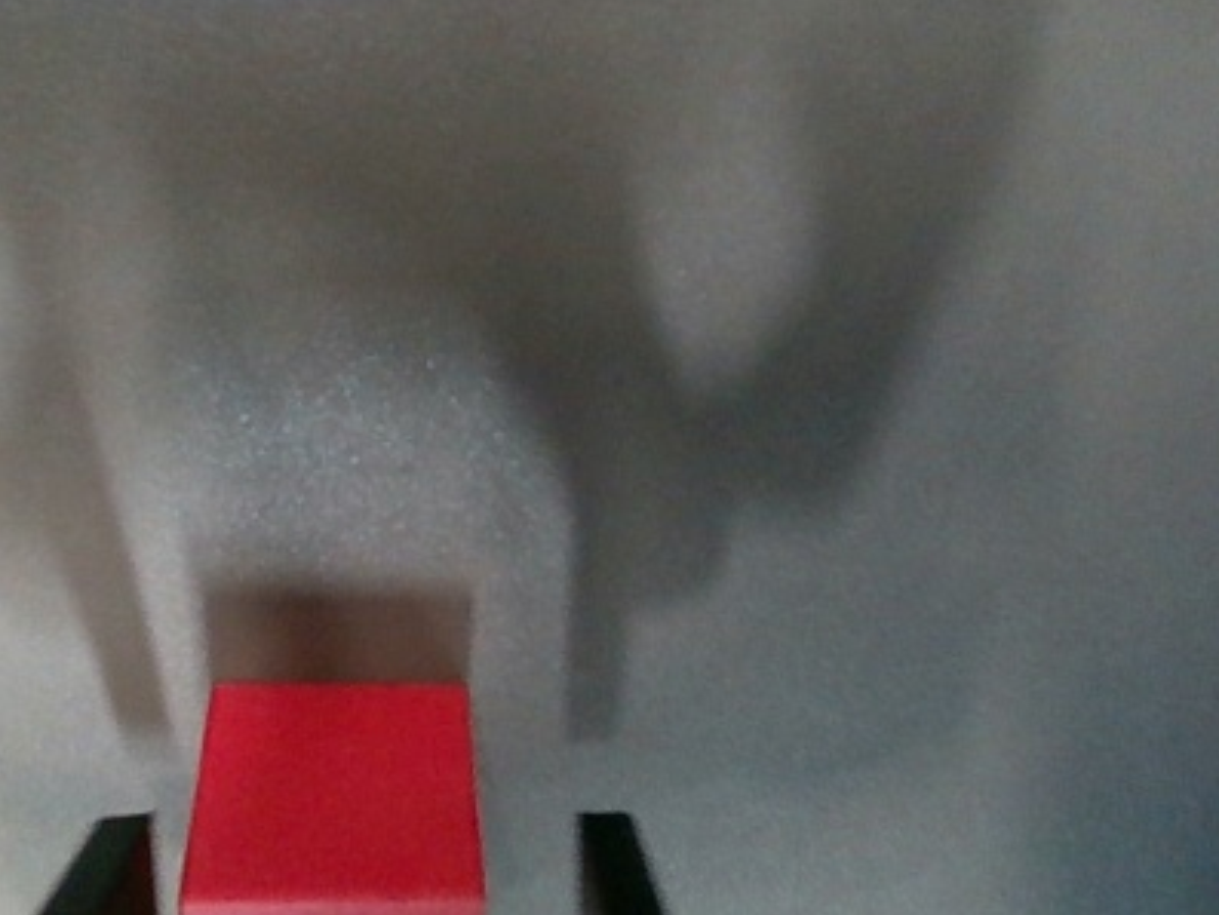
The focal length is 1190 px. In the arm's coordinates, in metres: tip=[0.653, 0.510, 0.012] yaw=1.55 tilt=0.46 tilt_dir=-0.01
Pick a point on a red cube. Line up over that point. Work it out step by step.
Red cube: at (330, 904)
Where the gripper would land: (365, 867)
Gap right in the image ≈ -0.003 m
Gap up in the image ≈ 0.025 m (measured parallel to the ground, though from here the point appears below the landing spot)
Image right, in the arm's axes = (cos(yaw), sin(yaw)) = (cos(1.55), sin(1.55)) = (0.021, 1.000)
Image up, in the arm's axes = (-sin(yaw), cos(yaw)) = (-1.000, 0.021)
Move = gap right × image right + gap up × image up = -0.003 × (0.021, 1.000) + 0.025 × (-1.000, 0.021) = (-0.025, -0.002) m
New position = tip + move = (0.653, 0.510) + (-0.025, -0.002) = (0.628, 0.508) m
Distance to move = √((-0.025)² + (-0.002)²) = 0.025 m
Lined up already (within 0.02 m)? 0.025 ≥ 0.02, so no
